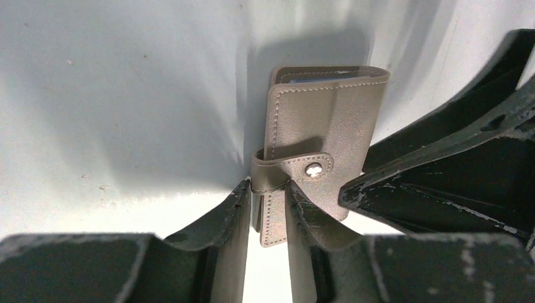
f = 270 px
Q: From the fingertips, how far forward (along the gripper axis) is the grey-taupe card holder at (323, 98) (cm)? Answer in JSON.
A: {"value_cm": 2.3}
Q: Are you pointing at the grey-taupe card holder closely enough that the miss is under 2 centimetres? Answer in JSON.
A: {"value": false}
